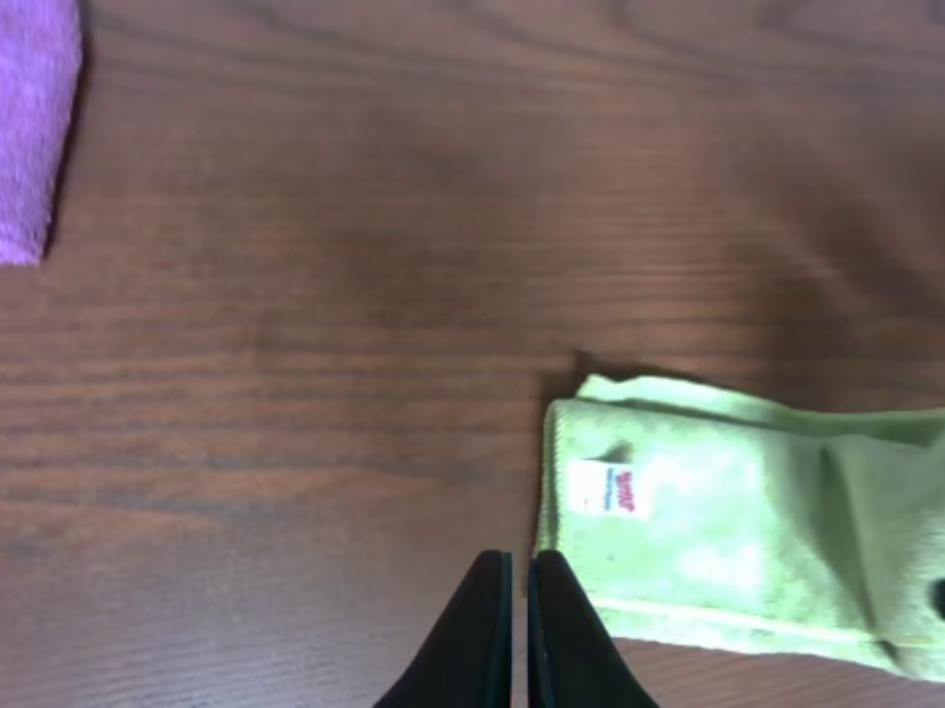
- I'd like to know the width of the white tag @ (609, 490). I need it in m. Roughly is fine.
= 0.02
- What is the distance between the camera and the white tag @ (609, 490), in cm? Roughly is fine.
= 26
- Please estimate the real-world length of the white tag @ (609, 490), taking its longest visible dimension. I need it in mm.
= 35
